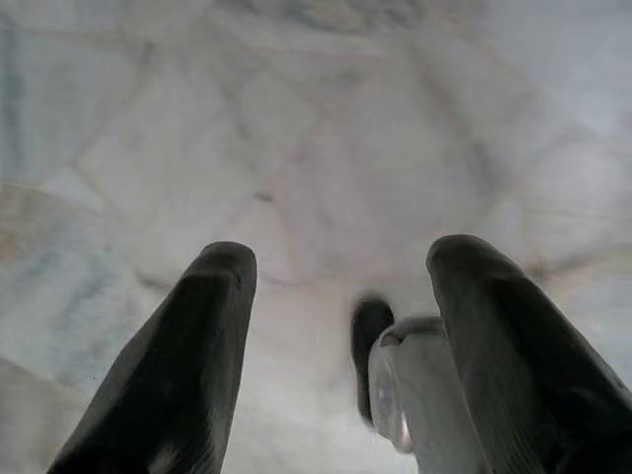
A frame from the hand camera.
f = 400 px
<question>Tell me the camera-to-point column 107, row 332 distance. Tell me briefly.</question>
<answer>The camera is 0.716 m from point column 107, row 332.</answer>
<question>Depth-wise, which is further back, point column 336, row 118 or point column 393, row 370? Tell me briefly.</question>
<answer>Point column 336, row 118, it's more distant.</answer>
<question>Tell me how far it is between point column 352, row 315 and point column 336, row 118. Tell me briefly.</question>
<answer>Straight line: 0.325 m.</answer>
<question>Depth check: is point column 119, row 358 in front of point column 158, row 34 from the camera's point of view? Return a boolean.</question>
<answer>true</answer>
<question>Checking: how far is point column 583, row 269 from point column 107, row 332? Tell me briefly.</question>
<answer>Straight line: 0.793 m.</answer>
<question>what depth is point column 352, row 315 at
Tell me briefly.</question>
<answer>I'd say 0.637 m.</answer>
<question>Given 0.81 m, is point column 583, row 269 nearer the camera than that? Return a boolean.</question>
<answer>true</answer>
